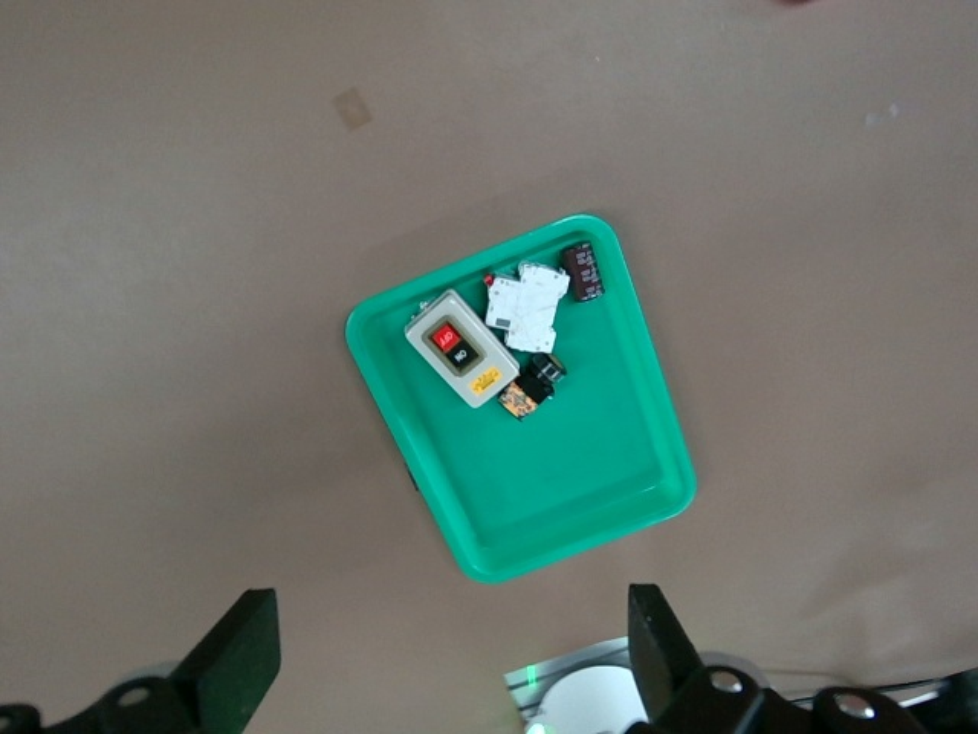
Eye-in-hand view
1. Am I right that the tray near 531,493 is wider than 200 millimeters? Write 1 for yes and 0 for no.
1
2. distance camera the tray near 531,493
0.637 meters
